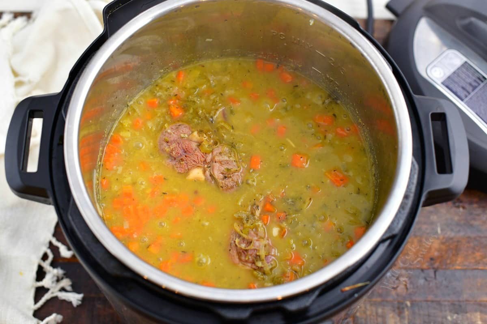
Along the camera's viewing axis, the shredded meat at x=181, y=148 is 58.1 cm out.
